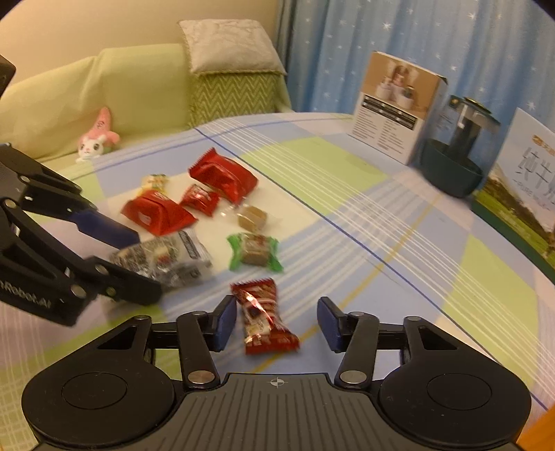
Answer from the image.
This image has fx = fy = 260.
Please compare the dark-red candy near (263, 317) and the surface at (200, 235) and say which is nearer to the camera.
dark-red candy near (263, 317)
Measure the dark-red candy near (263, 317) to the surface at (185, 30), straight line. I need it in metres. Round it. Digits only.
1.32
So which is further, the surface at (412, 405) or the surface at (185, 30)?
surface at (185, 30)
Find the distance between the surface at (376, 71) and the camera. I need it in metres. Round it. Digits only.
0.37
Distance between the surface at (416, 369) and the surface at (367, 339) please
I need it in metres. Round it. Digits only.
0.02
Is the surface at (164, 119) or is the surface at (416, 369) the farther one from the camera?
surface at (164, 119)
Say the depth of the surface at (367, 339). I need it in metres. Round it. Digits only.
0.08
